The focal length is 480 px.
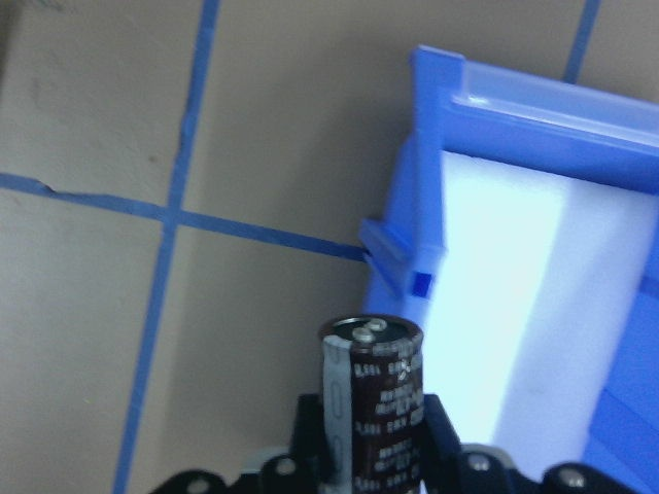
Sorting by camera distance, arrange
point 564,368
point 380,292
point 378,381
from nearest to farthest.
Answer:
point 378,381 → point 380,292 → point 564,368

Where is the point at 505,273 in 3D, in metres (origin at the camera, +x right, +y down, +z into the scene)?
(0.121, 0.021, 0.339)

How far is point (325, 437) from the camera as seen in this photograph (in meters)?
0.130

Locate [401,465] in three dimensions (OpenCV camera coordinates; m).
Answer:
(0.017, 0.059, 0.126)

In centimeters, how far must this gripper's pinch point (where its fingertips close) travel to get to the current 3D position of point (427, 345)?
19.4

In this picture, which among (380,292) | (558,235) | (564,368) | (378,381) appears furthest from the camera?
(564,368)

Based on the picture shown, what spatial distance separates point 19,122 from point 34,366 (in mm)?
162

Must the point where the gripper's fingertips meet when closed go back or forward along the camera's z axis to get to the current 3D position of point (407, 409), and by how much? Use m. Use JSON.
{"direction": "back", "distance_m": 0.031}

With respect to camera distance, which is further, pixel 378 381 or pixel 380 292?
pixel 380 292

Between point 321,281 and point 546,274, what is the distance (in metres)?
0.162

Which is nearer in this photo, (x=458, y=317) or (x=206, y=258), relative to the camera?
(x=206, y=258)

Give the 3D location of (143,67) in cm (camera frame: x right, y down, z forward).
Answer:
(-11.7, -10.8, 29.0)

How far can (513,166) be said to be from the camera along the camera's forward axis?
32.5 cm

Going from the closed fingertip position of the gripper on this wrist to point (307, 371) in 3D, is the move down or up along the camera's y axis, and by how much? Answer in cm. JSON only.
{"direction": "down", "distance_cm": 3.1}

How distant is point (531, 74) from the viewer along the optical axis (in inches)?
12.41

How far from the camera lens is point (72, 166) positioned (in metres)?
0.299

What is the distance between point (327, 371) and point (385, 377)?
0.055ft

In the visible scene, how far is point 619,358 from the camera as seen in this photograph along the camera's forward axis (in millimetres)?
361

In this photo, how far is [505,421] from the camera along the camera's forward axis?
0.363m

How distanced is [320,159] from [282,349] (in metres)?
0.135

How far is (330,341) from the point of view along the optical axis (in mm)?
132

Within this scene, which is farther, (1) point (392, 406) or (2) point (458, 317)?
(2) point (458, 317)

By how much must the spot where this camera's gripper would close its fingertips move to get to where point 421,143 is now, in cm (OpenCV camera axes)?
(3.2, -11.0, 7.8)

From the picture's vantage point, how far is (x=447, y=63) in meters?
0.247

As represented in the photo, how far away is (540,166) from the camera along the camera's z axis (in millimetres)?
323

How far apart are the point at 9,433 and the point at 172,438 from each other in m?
0.112

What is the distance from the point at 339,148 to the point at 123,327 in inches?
7.46
